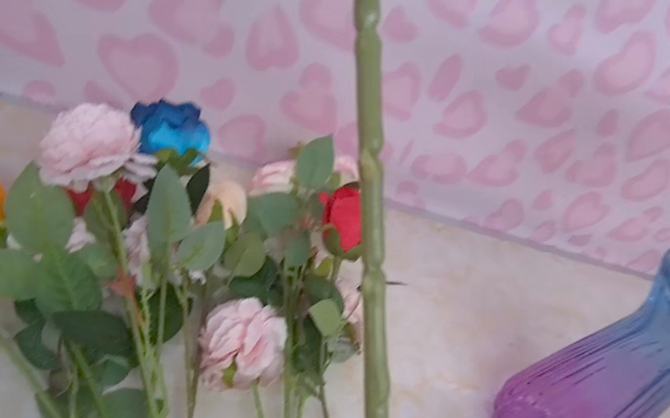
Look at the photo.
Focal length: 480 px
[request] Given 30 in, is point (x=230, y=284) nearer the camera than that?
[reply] Yes.
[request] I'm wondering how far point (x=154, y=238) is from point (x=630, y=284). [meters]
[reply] 0.699 m.
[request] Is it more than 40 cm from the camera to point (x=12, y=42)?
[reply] Yes.
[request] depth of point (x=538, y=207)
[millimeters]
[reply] 687 mm.
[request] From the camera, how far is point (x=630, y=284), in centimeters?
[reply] 71.9 cm.
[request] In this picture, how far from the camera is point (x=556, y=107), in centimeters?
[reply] 58.7 cm.
